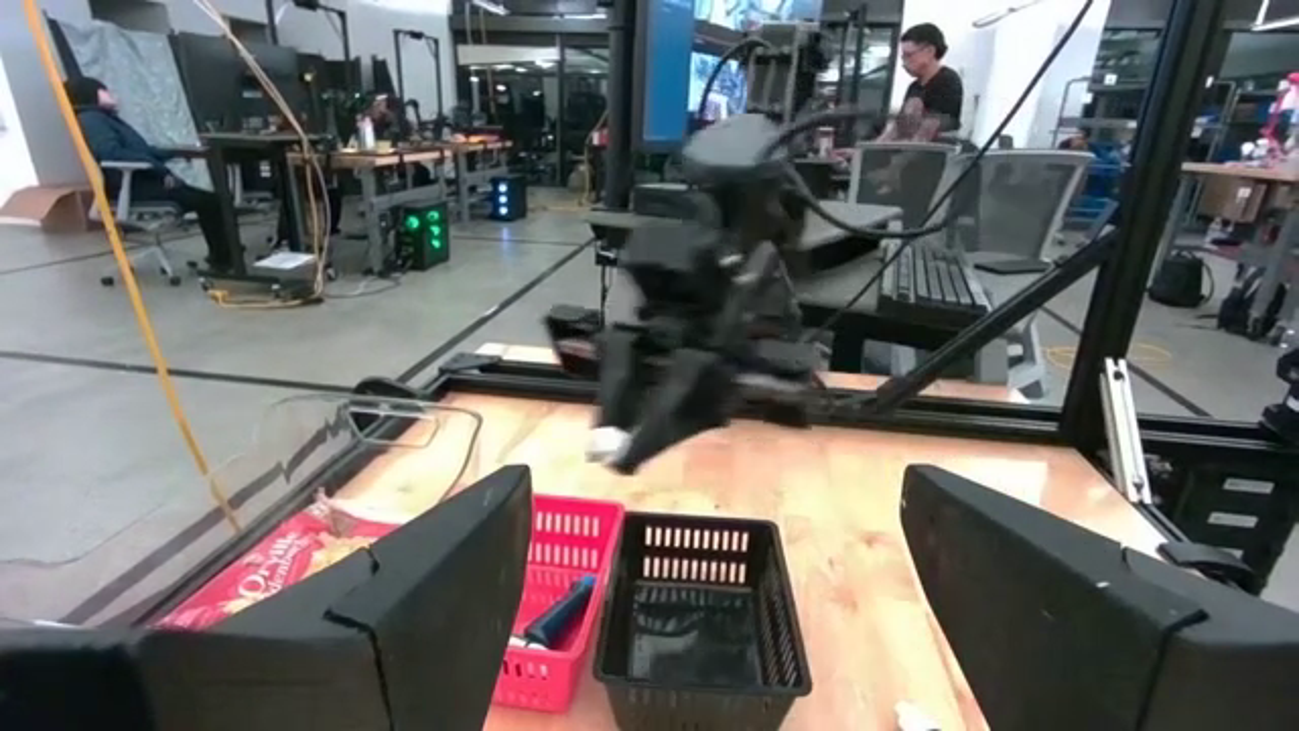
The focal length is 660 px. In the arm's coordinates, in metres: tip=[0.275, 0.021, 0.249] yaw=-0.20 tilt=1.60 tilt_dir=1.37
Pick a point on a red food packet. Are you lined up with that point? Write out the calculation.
Red food packet: pixel (305, 547)
Where the gripper would land if it went straight down: below the picture
Error right in the picture: about -0.242 m
Error up in the picture: about 0.285 m
Picture right, in the arm's axes = (cos(yaw), sin(yaw)) = (cos(-0.20), sin(-0.20)) = (0.980, -0.199)
Picture up, in the arm's axes = (-sin(yaw), cos(yaw)) = (0.199, 0.980)
Move = error right * picture right + error up * picture up = -0.242 * (0.980, -0.199) + 0.285 * (0.199, 0.980) = (-0.180, 0.327) m
New position = tip + move = (0.275, 0.021) + (-0.180, 0.327) = (0.095, 0.348) m
Length of the move = sqrt((-0.180)^2 + 0.327^2) = 0.373 m
Lined up (within 0.02 m)? 0.373 >= 0.02, so no
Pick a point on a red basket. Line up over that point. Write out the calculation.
Red basket: pixel (575, 524)
Where the gripper would land if it went straight down: below the picture
Error right in the picture: about -0.063 m
Error up in the picture: about 0.325 m
Picture right, in the arm's axes = (cos(yaw), sin(yaw)) = (cos(-0.20), sin(-0.20)) = (0.980, -0.199)
Picture up, in the arm's axes = (-sin(yaw), cos(yaw)) = (0.199, 0.980)
Move = error right * picture right + error up * picture up = -0.063 * (0.980, -0.199) + 0.325 * (0.199, 0.980) = (0.003, 0.331) m
New position = tip + move = (0.275, 0.021) + (0.003, 0.331) = (0.278, 0.352) m
Length of the move = sqrt(0.003^2 + 0.331^2) = 0.331 m
Lined up to begin with (within 0.02 m)? 0.331 >= 0.02, so no
